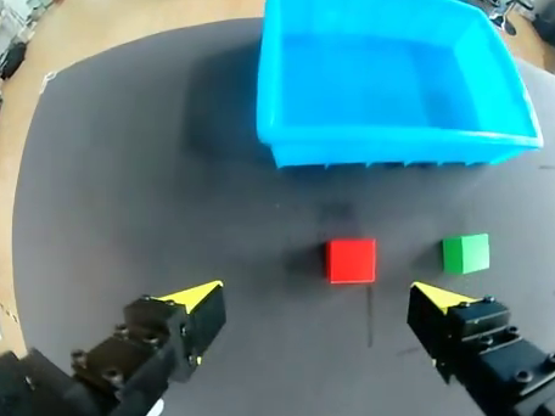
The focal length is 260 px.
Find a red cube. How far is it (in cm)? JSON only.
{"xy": [348, 257], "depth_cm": 16.6}
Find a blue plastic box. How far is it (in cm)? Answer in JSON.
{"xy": [381, 72], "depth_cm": 22.6}
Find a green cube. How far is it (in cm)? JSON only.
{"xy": [465, 253], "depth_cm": 16.8}
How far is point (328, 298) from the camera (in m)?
0.18
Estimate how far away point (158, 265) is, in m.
0.18
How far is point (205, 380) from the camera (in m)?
0.16
